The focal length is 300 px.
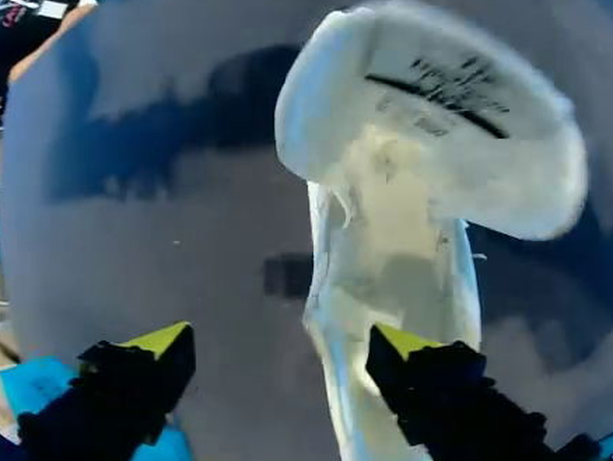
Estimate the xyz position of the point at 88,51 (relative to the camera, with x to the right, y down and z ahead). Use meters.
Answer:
(-0.327, -0.271, 0.296)

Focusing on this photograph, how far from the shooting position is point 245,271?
239 mm

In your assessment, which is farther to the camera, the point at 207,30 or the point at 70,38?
the point at 70,38

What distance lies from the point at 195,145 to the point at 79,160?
0.211 metres

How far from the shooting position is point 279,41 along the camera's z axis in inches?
8.55

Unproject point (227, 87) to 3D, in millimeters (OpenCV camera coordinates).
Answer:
(-68, -126, 233)

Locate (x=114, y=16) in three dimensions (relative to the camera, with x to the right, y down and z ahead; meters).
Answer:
(-0.278, -0.314, 0.279)

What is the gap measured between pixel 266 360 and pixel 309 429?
0.083 metres

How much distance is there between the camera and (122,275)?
284 mm

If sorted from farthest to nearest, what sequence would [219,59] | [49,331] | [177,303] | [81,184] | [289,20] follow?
[49,331]
[81,184]
[177,303]
[219,59]
[289,20]

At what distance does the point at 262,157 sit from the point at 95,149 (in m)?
0.237

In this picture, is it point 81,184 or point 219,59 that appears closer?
point 219,59

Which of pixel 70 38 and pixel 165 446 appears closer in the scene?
pixel 165 446

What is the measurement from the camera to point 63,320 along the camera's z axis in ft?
1.120

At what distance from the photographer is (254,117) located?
0.228 metres

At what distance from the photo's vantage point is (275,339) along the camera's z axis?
236 mm

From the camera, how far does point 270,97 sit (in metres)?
0.223

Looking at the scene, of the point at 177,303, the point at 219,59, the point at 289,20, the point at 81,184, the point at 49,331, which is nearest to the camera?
the point at 289,20

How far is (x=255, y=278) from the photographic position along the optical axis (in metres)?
0.237

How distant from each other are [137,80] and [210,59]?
0.343ft

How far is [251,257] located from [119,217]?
0.558 feet

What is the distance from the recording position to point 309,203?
219 millimetres

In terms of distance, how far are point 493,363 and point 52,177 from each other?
0.591 m
